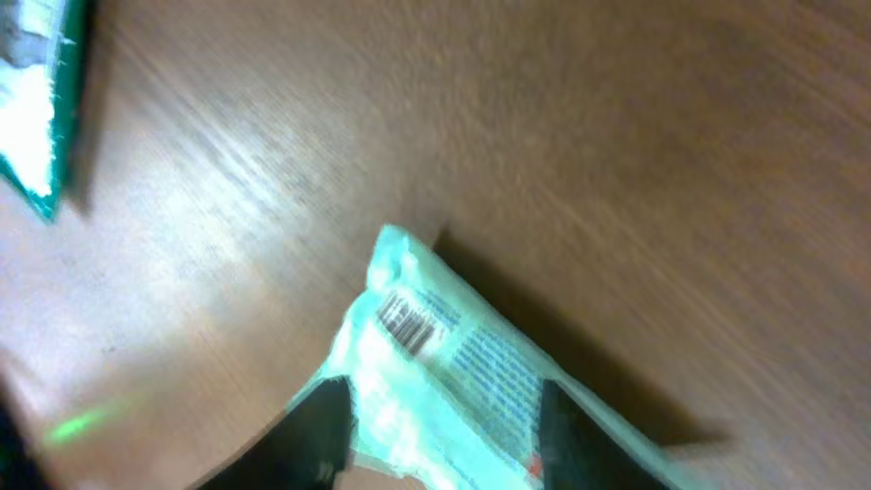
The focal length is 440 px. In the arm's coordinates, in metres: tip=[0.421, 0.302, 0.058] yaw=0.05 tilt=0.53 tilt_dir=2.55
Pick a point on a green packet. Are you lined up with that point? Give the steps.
Green packet: pixel (41, 22)
Spot straight below the gripper: (494, 342)
Offset right in the picture: about -0.244 m
Offset up in the picture: about 0.130 m
Picture right, in the arm's axes = (cos(yaw), sin(yaw)) = (cos(0.05), sin(0.05)) = (0.999, 0.050)
Picture up, in the arm's axes = (-sin(yaw), cos(yaw)) = (-0.050, 0.999)
Move = offset right * picture right + offset up * picture up = -0.244 * (0.999, 0.050) + 0.130 * (-0.050, 0.999) = (-0.250, 0.118) m
Target = tip + move = (0.421, 0.302) + (-0.250, 0.118) = (0.171, 0.420) m
Length of the move = sqrt((-0.250)^2 + 0.118^2) = 0.276 m
Lined up (within 0.02 m)? 0.276 >= 0.02, so no
